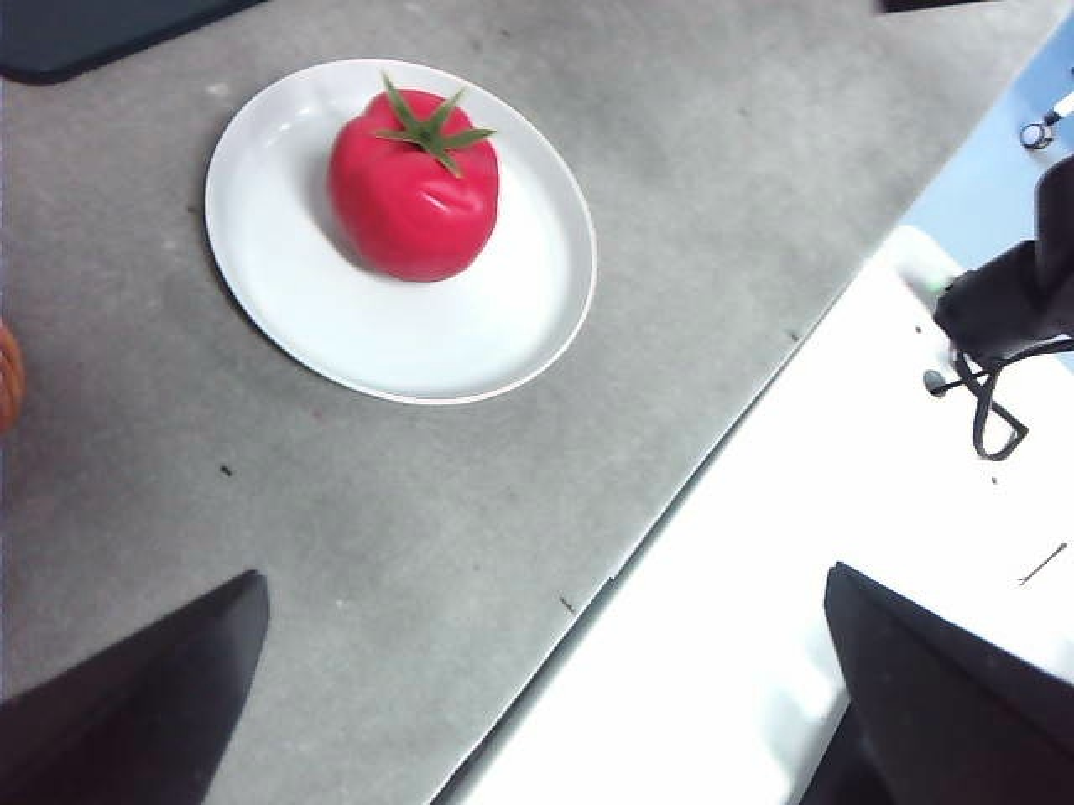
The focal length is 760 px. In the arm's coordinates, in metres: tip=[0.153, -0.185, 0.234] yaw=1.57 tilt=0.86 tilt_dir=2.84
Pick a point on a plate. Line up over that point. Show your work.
Plate: at (338, 321)
Spot straight below the gripper: (381, 698)
Gap right in the image: about -0.036 m
Gap up in the image: about 0.159 m
Image right, in the arm's axes = (cos(yaw), sin(yaw)) = (cos(1.57), sin(1.57)) = (0.001, 1.000)
Image up, in the arm's axes = (-sin(yaw), cos(yaw)) = (-1.000, 0.001)
Move = gap right * image right + gap up * image up = -0.036 * (0.001, 1.000) + 0.159 * (-1.000, 0.001) = (-0.159, -0.036) m
New position = tip + move = (0.153, -0.185) + (-0.159, -0.036) = (-0.006, -0.221) m
Distance to move = sqrt((-0.159)^2 + (-0.036)^2) = 0.163 m
Already lined up (within 0.02 m)? 0.163 >= 0.02, so no
